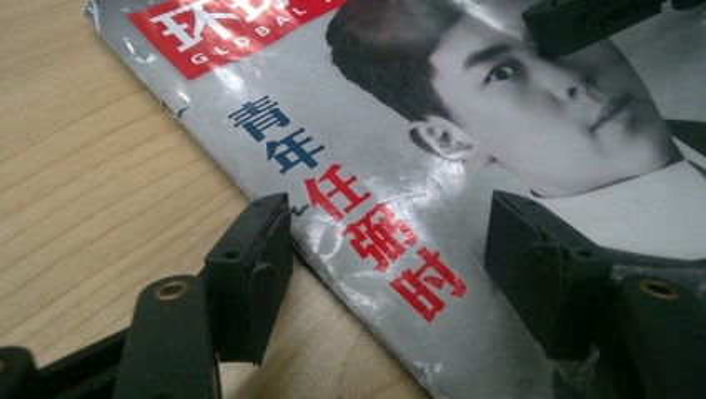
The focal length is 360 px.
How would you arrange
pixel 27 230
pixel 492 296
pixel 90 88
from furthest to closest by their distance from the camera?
pixel 90 88 → pixel 27 230 → pixel 492 296

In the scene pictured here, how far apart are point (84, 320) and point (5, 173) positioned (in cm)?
6.2

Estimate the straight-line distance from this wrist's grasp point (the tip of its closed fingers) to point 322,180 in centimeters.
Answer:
2.5

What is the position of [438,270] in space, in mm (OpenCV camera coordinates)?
(25, 20, 104)

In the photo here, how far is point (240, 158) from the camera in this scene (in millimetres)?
124

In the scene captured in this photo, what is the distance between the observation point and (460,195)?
10.6 cm

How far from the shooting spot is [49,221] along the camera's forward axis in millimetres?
111

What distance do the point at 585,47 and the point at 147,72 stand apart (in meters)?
0.171

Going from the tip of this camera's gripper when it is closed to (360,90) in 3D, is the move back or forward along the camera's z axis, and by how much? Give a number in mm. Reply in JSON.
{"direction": "forward", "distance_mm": 28}

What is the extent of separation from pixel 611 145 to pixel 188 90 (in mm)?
150

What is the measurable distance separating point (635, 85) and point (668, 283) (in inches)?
4.75

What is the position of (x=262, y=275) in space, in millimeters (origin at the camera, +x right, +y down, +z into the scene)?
(-18, 15, 72)

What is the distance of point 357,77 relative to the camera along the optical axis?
0.474 feet

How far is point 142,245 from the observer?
108 millimetres

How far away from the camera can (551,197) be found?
10.5 centimetres

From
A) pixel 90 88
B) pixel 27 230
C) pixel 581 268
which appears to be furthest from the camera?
pixel 90 88

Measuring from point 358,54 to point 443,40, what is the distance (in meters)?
0.038

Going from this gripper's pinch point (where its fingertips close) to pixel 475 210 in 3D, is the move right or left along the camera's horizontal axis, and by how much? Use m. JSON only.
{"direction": "right", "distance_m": 0.025}

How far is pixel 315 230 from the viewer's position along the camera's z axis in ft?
0.363

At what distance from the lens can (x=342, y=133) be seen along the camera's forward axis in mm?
131

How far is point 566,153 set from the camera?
115 millimetres

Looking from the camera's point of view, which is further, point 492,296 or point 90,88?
point 90,88

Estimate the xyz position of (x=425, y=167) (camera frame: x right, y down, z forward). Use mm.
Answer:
(25, -11, 124)

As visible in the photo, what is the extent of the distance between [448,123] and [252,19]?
0.314 feet

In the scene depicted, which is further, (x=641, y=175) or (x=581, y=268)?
(x=641, y=175)

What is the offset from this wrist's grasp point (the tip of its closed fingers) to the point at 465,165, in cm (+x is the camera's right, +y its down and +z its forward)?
(2.6, -1.8, 0.0)

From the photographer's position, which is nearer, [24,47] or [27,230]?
[27,230]
